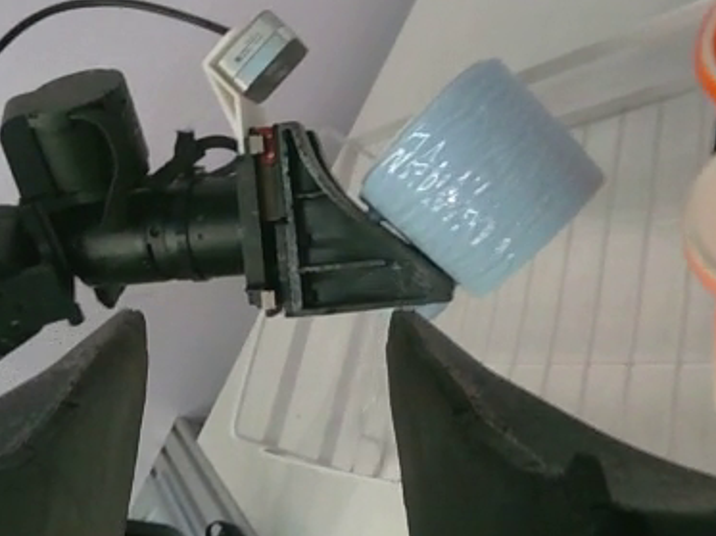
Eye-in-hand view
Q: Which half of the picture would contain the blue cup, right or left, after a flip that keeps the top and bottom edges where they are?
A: left
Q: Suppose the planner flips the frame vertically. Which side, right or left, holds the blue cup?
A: right
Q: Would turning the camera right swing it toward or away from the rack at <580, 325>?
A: toward
